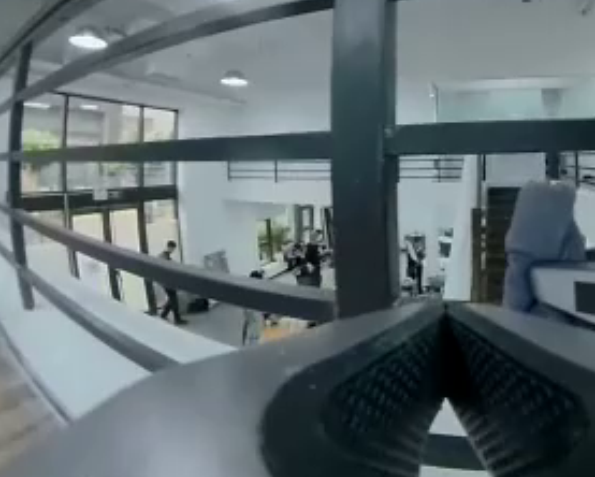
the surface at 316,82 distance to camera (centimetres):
713.0
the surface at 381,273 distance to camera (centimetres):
33.2
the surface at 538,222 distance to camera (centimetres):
17.8
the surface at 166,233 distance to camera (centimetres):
835.4
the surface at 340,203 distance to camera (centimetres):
33.9
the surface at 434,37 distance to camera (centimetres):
534.2
